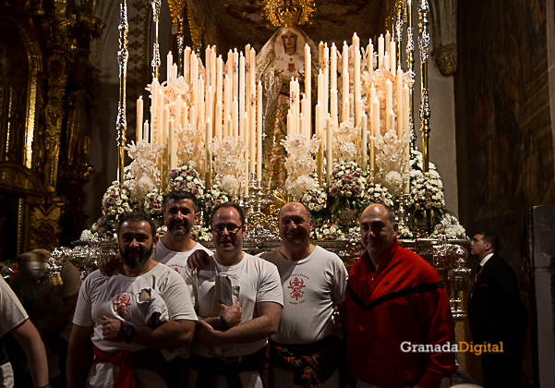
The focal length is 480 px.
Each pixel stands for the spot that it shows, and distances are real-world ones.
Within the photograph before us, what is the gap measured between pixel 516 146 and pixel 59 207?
6.63 m

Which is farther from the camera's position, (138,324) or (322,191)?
(322,191)

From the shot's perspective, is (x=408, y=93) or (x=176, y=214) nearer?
(x=176, y=214)

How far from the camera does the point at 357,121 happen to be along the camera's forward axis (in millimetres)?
5066

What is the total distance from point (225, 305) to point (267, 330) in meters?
0.24

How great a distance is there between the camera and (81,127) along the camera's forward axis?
313 inches

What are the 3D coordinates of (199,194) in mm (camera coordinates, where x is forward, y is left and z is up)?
(4680, 767, -5)

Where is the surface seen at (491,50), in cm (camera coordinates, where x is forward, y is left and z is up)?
(691, -309, 207)

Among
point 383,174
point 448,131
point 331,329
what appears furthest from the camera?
point 448,131

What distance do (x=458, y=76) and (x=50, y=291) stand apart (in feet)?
23.8

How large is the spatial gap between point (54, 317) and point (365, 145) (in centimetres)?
322

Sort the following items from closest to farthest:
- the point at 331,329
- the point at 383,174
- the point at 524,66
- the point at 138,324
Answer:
the point at 138,324
the point at 331,329
the point at 383,174
the point at 524,66

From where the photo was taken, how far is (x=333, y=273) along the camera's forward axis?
276 cm

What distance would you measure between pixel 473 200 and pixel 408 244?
4008 millimetres

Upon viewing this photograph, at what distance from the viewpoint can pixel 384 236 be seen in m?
2.67

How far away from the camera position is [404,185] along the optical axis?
181 inches

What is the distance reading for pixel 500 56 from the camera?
261 inches

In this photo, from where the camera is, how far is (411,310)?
247 centimetres

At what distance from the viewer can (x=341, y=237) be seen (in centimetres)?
436

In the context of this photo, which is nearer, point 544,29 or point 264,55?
point 544,29

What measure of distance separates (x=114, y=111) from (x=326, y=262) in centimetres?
683

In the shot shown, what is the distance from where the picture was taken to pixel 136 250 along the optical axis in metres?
2.40

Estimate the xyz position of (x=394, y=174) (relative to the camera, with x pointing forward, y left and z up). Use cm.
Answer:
(455, -111, 19)
